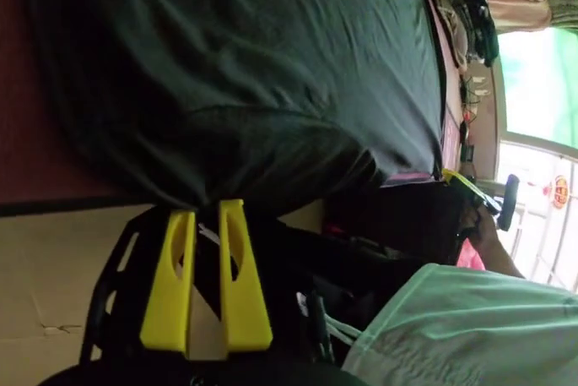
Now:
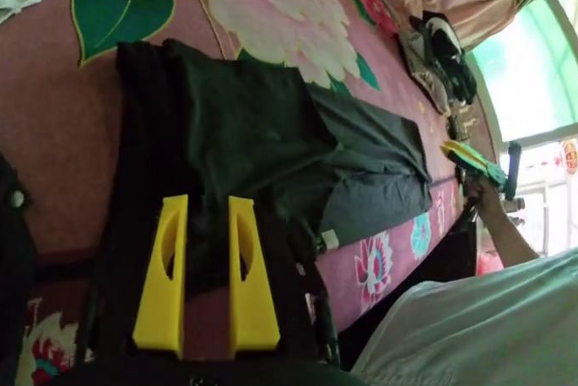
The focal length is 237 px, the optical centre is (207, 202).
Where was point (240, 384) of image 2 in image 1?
on the gripper
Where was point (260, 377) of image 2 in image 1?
on the gripper
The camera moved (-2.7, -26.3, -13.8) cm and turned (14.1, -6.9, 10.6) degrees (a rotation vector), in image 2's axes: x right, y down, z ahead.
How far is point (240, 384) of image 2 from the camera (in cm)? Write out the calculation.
In image 1: it moves with the camera, so can't triangulate
Estimated depth ≈ 4.6 cm
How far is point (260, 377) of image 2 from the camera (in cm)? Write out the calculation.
In image 1: it moves with the camera, so can't triangulate
Estimated depth ≈ 4.7 cm
